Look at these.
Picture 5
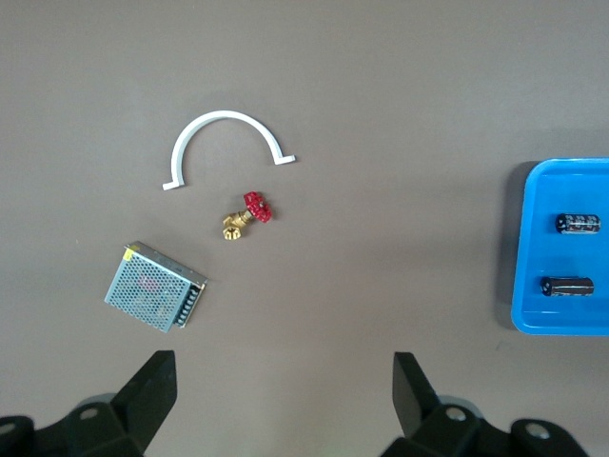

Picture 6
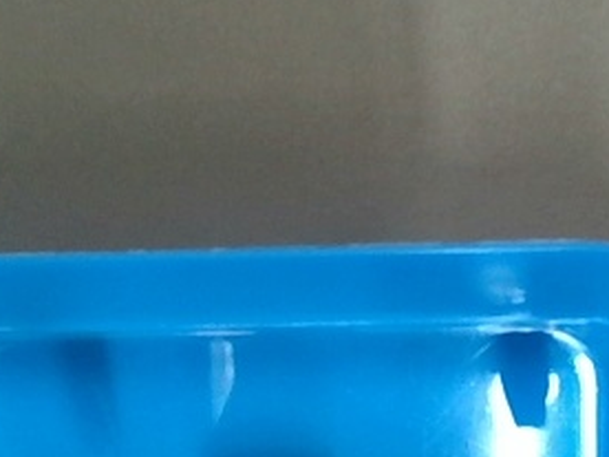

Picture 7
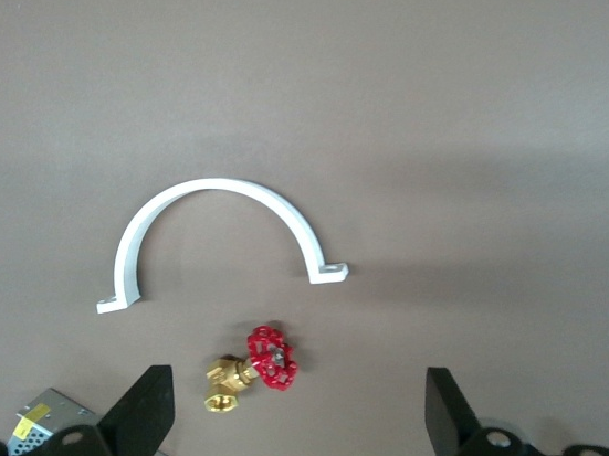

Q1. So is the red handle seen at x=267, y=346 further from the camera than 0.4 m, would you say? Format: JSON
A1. {"value": false}

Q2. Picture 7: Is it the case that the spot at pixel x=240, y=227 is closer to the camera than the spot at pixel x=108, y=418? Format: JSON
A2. {"value": false}

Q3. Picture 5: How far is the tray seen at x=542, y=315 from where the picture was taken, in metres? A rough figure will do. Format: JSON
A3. {"value_m": 0.57}

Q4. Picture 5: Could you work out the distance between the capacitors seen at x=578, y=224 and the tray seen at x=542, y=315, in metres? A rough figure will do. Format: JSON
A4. {"value_m": 0.15}

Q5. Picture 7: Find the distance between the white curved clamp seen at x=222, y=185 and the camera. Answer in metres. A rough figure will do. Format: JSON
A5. {"value_m": 0.33}

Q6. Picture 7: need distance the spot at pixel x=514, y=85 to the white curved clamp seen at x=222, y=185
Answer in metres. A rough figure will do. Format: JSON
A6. {"value_m": 0.23}

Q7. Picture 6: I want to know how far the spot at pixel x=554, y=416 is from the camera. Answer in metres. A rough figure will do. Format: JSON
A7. {"value_m": 0.18}

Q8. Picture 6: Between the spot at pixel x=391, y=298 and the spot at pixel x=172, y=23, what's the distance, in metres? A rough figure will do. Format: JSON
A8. {"value_m": 0.07}

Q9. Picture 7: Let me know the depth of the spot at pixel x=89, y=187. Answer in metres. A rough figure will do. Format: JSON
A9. {"value_m": 0.35}

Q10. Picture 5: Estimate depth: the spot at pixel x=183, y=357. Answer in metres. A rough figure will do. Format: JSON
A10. {"value_m": 0.63}

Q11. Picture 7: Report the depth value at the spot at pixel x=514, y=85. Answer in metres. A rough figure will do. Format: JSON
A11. {"value_m": 0.31}

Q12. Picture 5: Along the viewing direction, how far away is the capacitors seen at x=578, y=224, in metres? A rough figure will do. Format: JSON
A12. {"value_m": 0.52}

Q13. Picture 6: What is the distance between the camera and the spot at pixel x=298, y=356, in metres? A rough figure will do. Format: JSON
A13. {"value_m": 0.18}

